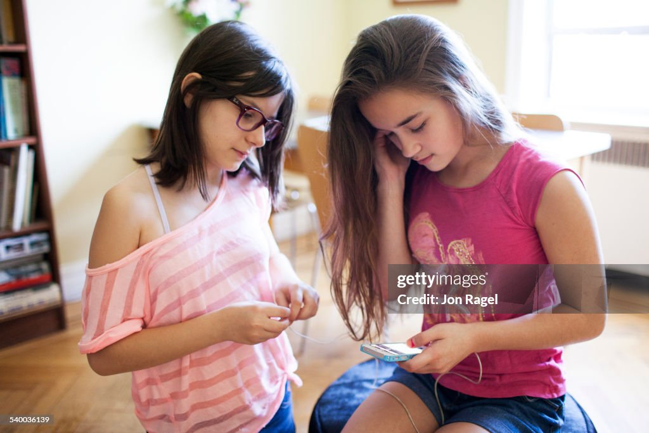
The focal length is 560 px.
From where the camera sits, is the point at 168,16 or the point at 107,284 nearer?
the point at 107,284

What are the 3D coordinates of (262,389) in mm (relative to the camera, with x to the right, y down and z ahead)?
(-119, 333, 1086)

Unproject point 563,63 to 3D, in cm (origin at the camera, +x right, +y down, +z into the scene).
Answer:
(123, -78, 289)

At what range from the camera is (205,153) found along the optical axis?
1.05 metres

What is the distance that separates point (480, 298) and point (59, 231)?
84.7 inches

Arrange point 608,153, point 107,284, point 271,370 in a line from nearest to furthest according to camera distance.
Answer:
1. point 107,284
2. point 271,370
3. point 608,153

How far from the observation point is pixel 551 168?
37.3 inches

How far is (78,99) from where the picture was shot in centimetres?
256

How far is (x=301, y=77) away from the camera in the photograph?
11.2 ft

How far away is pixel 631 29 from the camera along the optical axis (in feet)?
8.60

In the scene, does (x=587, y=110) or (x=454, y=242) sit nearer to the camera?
(x=454, y=242)

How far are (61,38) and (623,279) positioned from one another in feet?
7.89

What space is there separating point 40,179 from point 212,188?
55.7 inches

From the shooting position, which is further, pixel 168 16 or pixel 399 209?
pixel 168 16

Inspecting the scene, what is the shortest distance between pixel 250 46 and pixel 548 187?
565mm

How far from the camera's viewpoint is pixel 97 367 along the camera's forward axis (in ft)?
3.21

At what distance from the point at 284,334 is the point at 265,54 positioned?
1.91 feet

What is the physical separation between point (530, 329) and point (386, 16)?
274 centimetres

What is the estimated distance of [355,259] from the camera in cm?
119

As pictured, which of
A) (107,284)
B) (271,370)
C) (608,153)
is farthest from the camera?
(608,153)

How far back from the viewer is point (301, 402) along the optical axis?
183 cm

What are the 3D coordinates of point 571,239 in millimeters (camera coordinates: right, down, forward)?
(406, 38, 923)

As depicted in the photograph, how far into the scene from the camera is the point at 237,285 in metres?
1.06
